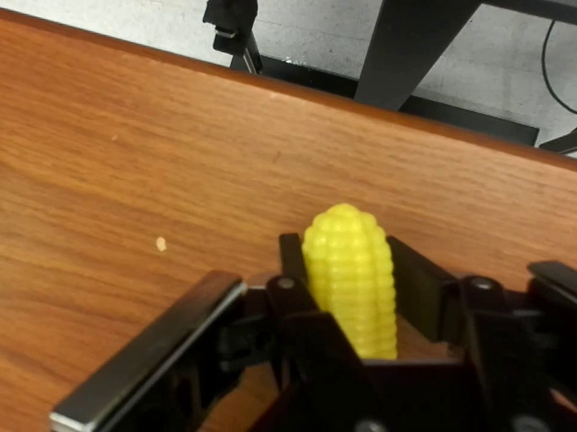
Between pixel column 2, row 32 and the maize cob @ column 354, row 282, which is nearer the lens? Answer in a sentence. Answer: It's the maize cob @ column 354, row 282.
In this picture, how far from the camera is pixel column 364, row 233? A rough figure will do. Tell me briefly. Answer: 6in.
What's the camera's distance to pixel column 345, row 56? A rough figure will do. Answer in a sentence. Answer: Pixel column 345, row 56 sits about 36in away.
From the camera's point of view, is pixel column 272, row 304 or pixel column 382, row 385 farther away? Answer in a sentence. Answer: Pixel column 272, row 304 is farther.
How do pixel column 118, row 357 and pixel column 442, row 310 compare, which is closer to the camera? Tell me briefly. Answer: Pixel column 118, row 357, I think.
